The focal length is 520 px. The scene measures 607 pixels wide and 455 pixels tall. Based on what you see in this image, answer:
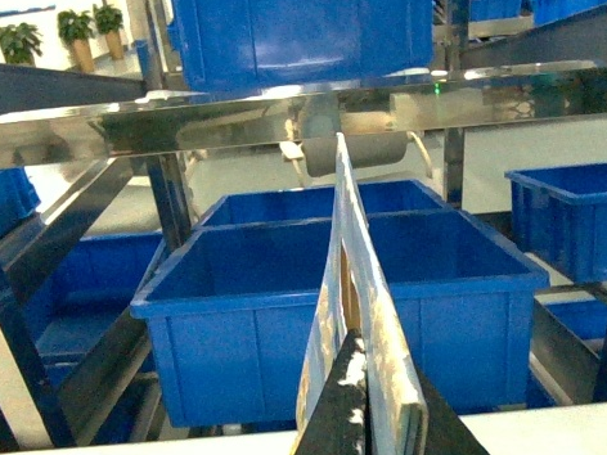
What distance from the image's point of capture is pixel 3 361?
0.521 m

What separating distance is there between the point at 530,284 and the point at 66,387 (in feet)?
1.904

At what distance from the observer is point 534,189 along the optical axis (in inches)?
40.36

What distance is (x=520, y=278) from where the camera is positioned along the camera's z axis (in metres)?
0.558

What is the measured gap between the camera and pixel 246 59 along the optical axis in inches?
26.48

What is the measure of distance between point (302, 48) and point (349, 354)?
63.0 centimetres

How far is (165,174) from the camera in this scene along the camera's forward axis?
44.54 inches

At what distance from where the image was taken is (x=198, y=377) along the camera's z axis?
61.4 cm

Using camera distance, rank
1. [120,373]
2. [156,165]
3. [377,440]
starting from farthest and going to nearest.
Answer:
1. [156,165]
2. [120,373]
3. [377,440]

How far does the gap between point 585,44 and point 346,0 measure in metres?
0.281

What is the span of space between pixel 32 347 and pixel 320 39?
48.8cm

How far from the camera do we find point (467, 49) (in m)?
0.991

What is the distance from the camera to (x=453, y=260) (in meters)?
0.870

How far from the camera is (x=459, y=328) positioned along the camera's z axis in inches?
23.10

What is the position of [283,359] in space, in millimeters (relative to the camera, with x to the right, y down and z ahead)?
(-22, 154, 605)

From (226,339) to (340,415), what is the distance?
1.780 ft

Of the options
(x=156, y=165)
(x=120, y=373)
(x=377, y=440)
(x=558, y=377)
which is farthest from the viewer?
(x=156, y=165)

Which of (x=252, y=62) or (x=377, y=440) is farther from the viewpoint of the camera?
(x=252, y=62)

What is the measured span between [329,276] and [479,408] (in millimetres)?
545

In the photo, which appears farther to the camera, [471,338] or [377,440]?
[471,338]

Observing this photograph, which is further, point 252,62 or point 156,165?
point 156,165

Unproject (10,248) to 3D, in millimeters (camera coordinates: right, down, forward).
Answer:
(-372, 27, 674)

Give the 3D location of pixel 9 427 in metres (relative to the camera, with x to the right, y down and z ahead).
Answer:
(-0.326, 0.223, 0.586)
